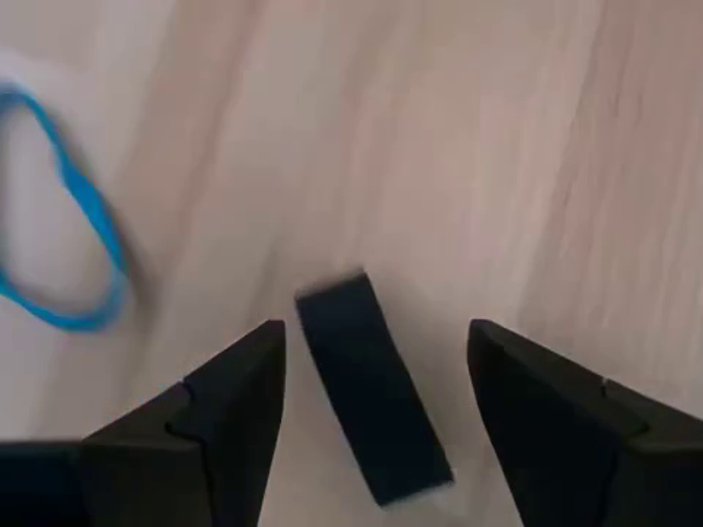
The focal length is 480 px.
**Question:** What's the straight distance from the surface at [431, 387] over to the small black clip near [369, 388]?
**Answer:** Straight line: 0.023 m.

**Question:** Estimate how far from the lens the small black clip near [369, 388] is.
**Answer:** 0.112 m from the camera.

**Question:** How far off is the surface at [545, 475] from whoever took this picture?
**Answer:** Maybe 0.077 m.

**Question:** quick q: the surface at [245, 49] under 0.3 m from the cam? Write 1 for yes and 0 for no.
**Answer:** 1

**Question:** Distance of the surface at [356, 316] from camera < 0.05 m? Write 1 for yes and 0 for no.
**Answer:** 0

**Question:** how far away is the surface at [692, 59] from the camera in this shot
**Answer:** Somewhere near 0.133 m.

